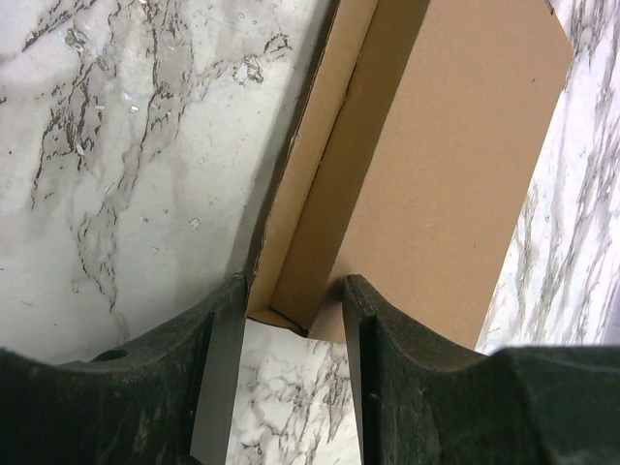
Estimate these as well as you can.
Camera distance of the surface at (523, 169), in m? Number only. 0.216
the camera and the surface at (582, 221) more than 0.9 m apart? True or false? False.
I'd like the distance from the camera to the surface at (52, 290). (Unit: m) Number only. 0.119
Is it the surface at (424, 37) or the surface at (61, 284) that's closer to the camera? surface at (61, 284)
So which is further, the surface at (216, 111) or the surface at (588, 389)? surface at (216, 111)
